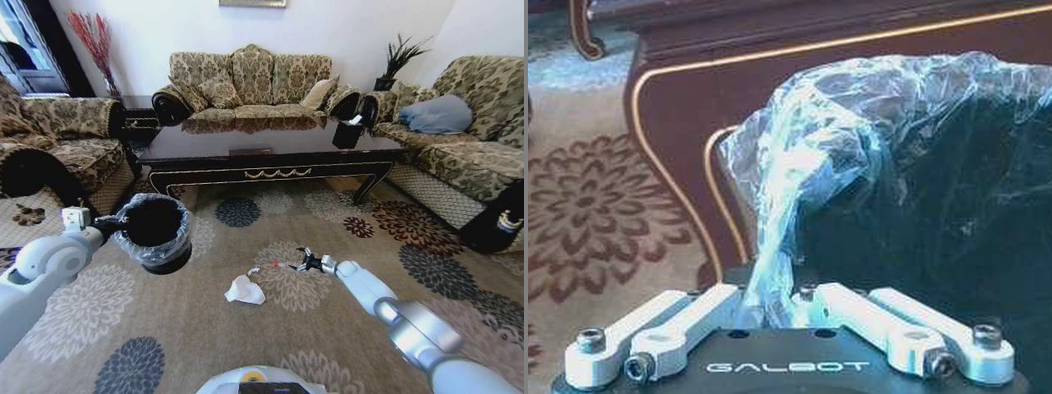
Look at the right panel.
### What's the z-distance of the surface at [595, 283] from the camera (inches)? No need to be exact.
39

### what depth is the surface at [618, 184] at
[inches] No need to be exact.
48

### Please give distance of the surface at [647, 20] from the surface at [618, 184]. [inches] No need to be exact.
26

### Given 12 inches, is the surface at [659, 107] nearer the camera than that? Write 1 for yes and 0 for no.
0

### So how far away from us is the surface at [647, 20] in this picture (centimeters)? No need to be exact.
62

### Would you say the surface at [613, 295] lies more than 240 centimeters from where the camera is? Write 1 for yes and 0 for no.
0

